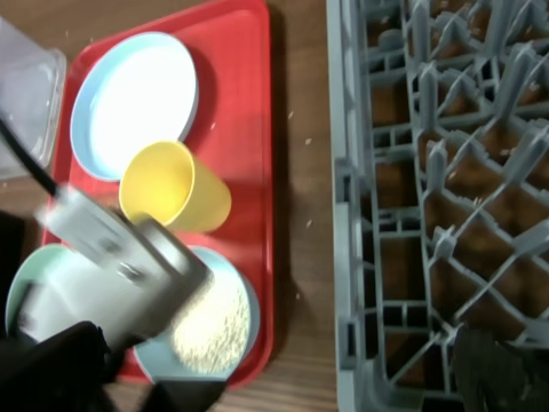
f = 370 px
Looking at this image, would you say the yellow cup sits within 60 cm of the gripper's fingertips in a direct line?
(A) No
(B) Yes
(B)
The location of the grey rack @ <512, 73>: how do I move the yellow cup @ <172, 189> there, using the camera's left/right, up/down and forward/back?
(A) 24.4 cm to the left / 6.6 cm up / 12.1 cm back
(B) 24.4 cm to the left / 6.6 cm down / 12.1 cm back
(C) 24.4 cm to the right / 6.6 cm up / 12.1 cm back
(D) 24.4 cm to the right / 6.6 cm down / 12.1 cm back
(C)
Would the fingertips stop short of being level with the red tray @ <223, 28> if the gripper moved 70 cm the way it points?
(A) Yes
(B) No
(B)
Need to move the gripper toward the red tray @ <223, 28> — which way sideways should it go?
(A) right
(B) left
(B)
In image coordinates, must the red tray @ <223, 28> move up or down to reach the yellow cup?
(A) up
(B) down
(B)
